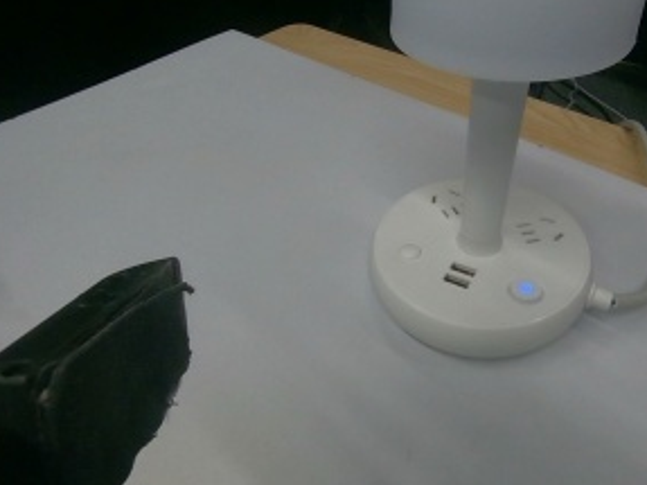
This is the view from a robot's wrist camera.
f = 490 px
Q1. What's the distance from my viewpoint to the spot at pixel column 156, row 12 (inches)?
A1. Around 25.5 in.

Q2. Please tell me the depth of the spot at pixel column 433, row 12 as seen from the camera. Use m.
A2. I'd estimate 0.153 m.

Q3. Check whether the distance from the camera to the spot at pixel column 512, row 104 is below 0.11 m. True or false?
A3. false

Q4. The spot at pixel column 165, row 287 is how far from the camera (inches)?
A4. Roughly 3.1 in.

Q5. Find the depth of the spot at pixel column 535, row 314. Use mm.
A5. 219 mm from the camera.

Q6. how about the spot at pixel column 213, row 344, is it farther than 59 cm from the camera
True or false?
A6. false

